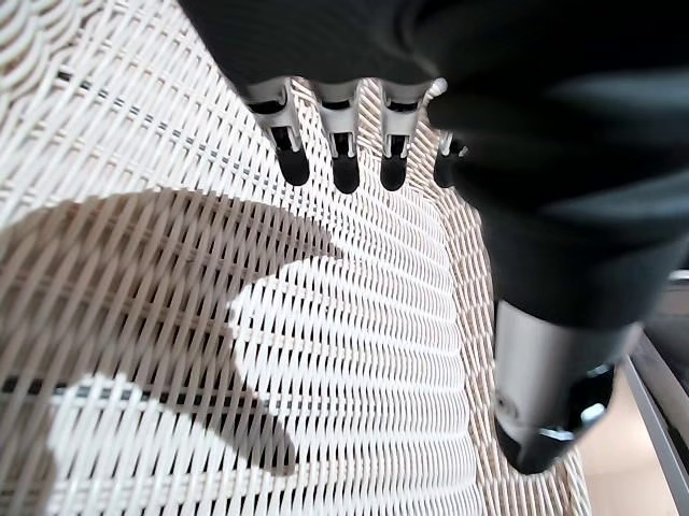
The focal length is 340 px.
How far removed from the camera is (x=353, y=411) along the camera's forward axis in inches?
6.64

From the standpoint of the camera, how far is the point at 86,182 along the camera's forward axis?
0.113 meters

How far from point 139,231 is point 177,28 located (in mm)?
108

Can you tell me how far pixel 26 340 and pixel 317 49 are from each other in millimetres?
105

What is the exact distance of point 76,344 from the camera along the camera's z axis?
0.322 ft

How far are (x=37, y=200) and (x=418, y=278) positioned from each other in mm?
206

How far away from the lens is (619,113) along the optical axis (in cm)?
4.2

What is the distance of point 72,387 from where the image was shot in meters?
0.094

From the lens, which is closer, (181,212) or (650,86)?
(650,86)

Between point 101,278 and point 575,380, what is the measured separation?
13.1 cm

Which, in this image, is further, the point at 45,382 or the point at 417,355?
the point at 417,355

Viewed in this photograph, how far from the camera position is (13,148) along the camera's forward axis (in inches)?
4.01

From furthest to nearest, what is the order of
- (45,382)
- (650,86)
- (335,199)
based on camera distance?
(335,199) → (45,382) → (650,86)

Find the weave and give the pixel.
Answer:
(163,321)

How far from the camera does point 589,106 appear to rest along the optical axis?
0.140ft

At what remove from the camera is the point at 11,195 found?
9.8 centimetres

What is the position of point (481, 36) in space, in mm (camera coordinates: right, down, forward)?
(18, -33, 47)

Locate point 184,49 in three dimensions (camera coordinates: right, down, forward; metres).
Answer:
(-0.079, -0.107, 0.158)
